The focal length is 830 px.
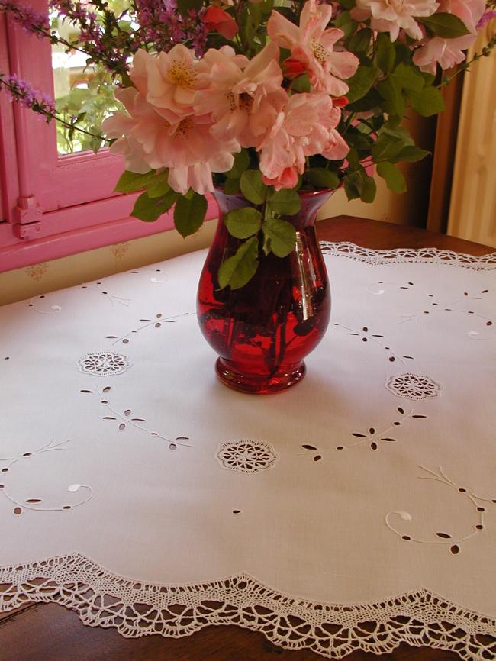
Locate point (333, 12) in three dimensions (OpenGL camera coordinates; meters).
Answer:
(0.09, 0.34, -0.88)

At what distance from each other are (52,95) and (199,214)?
62 centimetres

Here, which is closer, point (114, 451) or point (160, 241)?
point (114, 451)

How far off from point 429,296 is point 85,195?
63 cm

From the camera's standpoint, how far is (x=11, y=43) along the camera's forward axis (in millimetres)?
1285

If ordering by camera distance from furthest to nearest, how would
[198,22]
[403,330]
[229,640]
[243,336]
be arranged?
[403,330] > [243,336] > [198,22] > [229,640]

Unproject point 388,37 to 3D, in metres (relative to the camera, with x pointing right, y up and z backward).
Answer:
(0.15, 0.31, -0.89)

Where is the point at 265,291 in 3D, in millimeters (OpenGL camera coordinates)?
(21, 47, -998)

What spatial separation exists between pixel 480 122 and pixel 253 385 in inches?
52.3

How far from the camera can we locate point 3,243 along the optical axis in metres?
1.38

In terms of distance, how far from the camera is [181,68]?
747 millimetres

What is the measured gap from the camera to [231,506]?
877 millimetres

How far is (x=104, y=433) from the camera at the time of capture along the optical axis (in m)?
1.01

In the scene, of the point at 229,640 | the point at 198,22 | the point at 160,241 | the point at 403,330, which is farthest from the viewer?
the point at 160,241

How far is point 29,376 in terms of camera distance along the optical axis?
113cm

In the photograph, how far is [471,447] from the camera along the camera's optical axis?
98cm

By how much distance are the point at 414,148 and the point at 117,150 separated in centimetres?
35

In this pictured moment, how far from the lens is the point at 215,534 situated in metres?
0.84

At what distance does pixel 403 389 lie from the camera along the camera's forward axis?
111 cm

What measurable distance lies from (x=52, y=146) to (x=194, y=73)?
718mm

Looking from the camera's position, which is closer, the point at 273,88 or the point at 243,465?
the point at 273,88

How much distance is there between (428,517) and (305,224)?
38 cm

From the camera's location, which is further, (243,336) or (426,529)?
(243,336)
